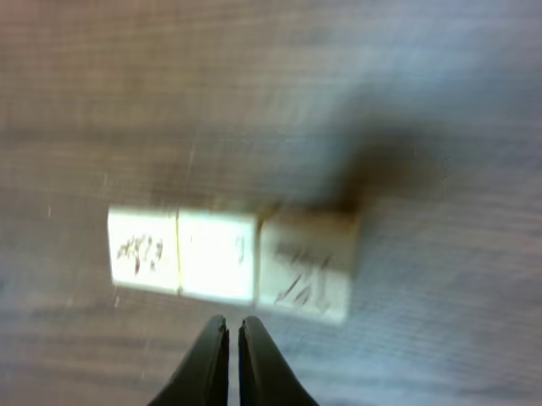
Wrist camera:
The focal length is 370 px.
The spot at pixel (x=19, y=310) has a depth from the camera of 7.9 in.
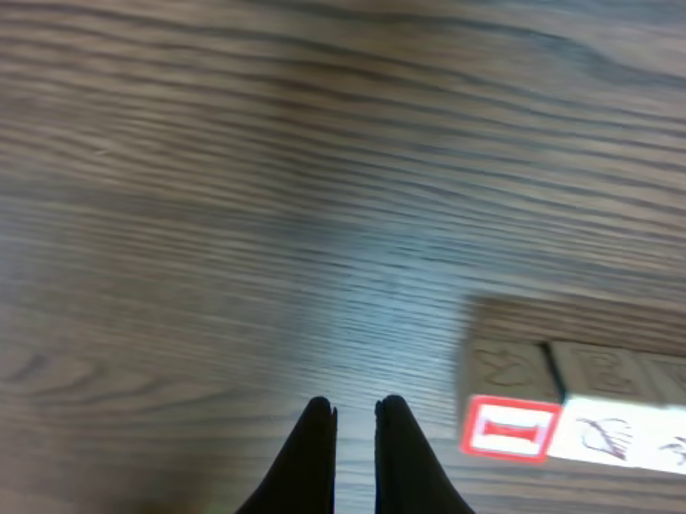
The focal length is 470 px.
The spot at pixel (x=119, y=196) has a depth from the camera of 6.8 in.
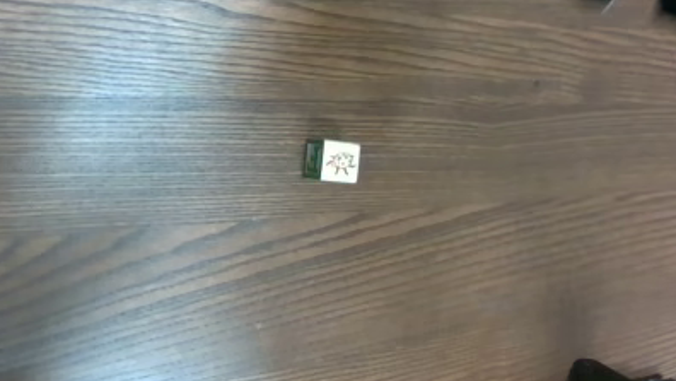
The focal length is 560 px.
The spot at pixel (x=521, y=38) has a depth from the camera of 20.7 in.
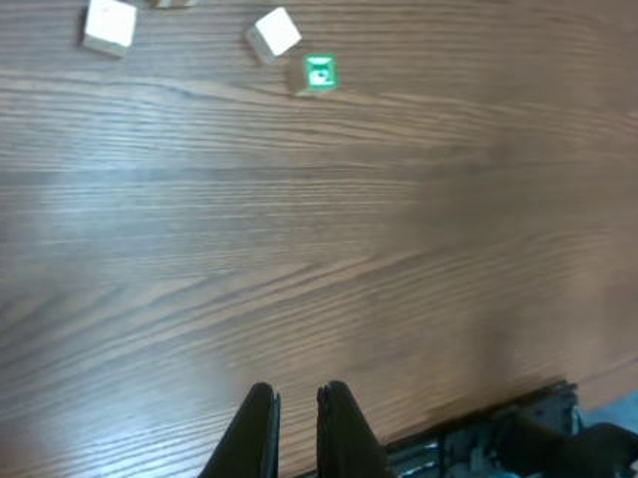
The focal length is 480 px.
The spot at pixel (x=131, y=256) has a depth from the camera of 14.7 in.
